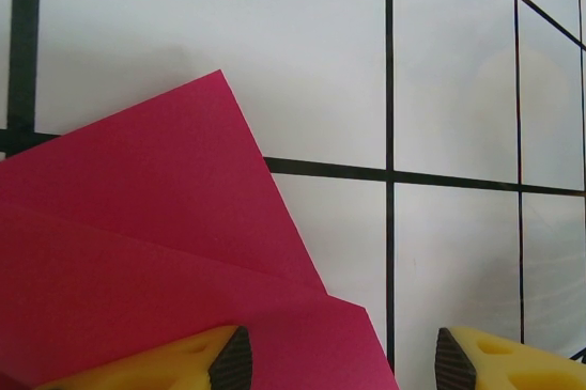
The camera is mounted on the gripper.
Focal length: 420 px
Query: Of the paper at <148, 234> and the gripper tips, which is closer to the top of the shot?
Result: the paper at <148, 234>
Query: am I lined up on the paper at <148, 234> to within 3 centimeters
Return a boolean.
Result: false
